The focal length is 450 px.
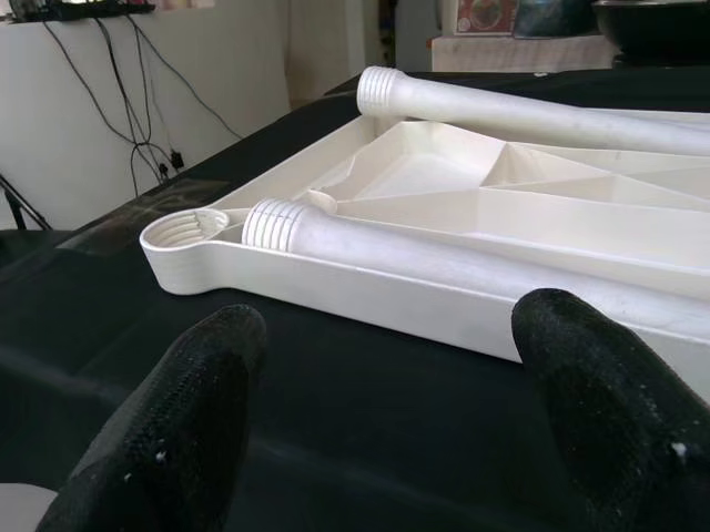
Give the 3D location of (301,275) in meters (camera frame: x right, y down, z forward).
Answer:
(-0.028, 0.006, 0.241)

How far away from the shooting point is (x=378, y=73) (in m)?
0.43

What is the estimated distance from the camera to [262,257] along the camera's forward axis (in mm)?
248

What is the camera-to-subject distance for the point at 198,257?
0.874 ft

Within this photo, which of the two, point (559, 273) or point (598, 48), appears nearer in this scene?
point (559, 273)

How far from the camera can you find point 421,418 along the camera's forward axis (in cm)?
19.0

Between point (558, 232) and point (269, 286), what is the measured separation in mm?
178

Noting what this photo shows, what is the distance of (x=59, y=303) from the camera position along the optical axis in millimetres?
289

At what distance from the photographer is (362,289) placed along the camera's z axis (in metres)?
0.23

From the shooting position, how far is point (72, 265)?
329 millimetres

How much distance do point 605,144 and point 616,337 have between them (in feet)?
1.16

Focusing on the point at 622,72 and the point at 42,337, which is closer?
the point at 42,337

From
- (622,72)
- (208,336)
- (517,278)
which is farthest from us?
(622,72)

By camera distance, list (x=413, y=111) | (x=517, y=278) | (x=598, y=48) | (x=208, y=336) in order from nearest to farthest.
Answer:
(x=208, y=336)
(x=517, y=278)
(x=413, y=111)
(x=598, y=48)

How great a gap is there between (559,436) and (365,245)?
0.525 feet

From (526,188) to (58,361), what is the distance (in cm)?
29.4

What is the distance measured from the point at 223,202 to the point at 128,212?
0.14m

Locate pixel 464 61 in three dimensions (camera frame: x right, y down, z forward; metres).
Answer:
(0.307, -0.564, 1.258)

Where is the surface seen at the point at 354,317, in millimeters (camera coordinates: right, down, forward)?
(0, 28, 240)

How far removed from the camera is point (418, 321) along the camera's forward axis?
22.0 centimetres

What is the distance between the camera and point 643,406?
63mm

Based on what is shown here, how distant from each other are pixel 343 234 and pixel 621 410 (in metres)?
0.19
